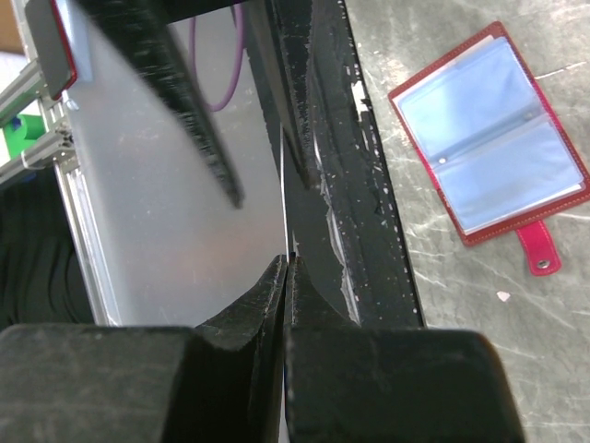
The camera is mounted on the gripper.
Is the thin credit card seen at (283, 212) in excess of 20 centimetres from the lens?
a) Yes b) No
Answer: a) Yes
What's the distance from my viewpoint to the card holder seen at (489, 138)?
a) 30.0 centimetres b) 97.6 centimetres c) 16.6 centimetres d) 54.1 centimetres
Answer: a) 30.0 centimetres
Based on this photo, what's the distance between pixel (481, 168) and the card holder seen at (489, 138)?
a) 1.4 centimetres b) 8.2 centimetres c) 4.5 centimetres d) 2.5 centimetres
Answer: d) 2.5 centimetres
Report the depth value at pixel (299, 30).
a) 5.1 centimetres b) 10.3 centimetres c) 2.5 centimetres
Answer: b) 10.3 centimetres
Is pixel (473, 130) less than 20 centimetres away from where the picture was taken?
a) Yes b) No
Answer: b) No
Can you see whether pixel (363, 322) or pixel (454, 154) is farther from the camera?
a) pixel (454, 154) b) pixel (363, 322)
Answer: b) pixel (363, 322)
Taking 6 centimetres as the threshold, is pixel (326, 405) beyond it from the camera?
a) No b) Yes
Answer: a) No
